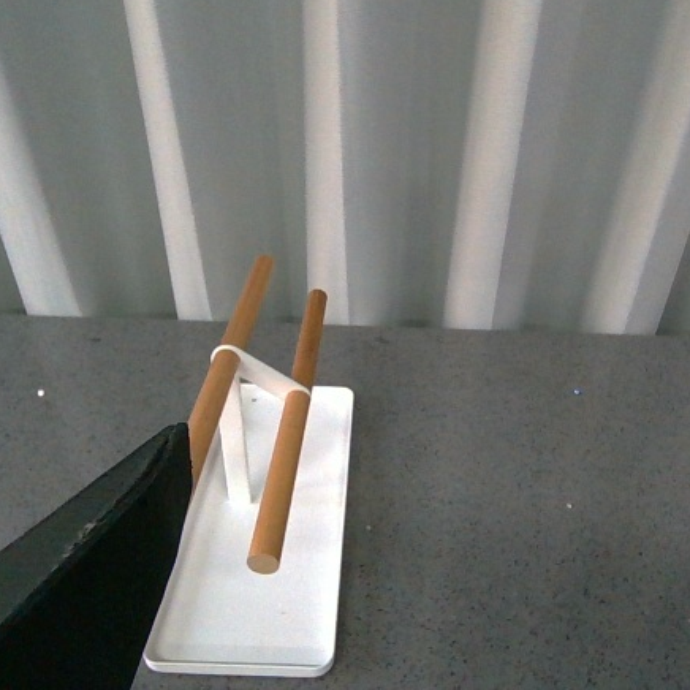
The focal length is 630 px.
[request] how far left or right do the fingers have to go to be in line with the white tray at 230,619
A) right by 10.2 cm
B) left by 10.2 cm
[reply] B
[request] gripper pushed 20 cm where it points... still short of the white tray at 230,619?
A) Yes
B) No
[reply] B
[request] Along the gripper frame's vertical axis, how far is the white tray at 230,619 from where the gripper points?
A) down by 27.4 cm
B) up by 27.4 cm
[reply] A
